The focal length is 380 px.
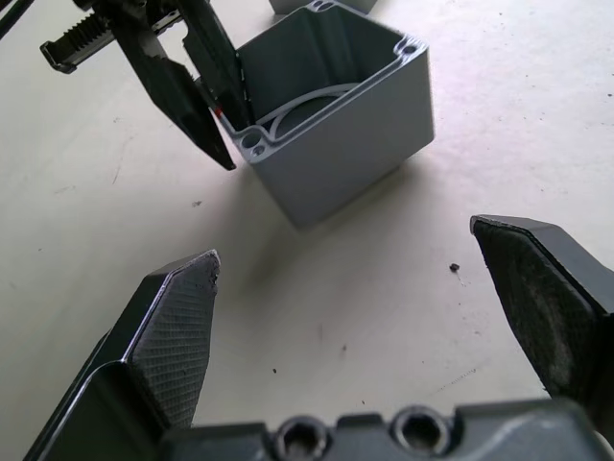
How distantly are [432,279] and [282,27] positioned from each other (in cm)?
14.3

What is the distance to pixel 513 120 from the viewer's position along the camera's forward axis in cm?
16.9

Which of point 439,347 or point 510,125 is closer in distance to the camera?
point 439,347

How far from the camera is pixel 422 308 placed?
0.452ft

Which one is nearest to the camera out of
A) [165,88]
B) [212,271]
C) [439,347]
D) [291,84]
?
[212,271]

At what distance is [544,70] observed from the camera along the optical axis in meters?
0.177

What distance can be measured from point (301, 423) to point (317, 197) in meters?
0.108

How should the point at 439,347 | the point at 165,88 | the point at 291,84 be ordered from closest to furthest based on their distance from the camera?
the point at 439,347, the point at 165,88, the point at 291,84

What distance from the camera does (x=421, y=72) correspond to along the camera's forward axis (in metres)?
0.139

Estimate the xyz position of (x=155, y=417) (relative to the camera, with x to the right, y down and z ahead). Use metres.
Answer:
(-0.026, 0.032, 0.064)

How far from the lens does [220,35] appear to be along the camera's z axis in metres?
0.170

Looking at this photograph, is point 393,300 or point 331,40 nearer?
point 393,300

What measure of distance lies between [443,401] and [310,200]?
8.6 cm

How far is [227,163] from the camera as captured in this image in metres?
0.179

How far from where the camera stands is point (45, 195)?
0.911 feet

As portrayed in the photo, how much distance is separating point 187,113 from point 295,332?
0.103 m

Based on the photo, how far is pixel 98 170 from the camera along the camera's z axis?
0.889ft

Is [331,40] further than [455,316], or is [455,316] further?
[331,40]

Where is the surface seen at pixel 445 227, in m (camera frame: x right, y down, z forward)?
(0.057, -0.001, 0.156)

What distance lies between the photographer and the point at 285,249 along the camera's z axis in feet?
0.560

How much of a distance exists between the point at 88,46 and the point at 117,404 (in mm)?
167

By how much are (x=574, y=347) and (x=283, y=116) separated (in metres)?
0.174

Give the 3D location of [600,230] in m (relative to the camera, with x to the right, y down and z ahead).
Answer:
(0.105, 0.000, 0.134)
